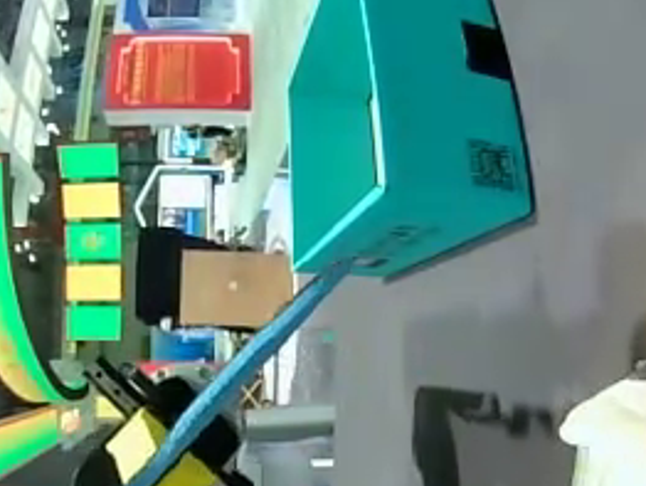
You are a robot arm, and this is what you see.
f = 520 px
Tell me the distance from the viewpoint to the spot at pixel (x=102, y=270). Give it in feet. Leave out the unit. 23.8
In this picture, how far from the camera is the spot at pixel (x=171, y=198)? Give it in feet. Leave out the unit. 23.9
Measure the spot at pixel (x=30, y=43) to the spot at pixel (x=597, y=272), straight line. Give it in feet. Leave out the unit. 30.7
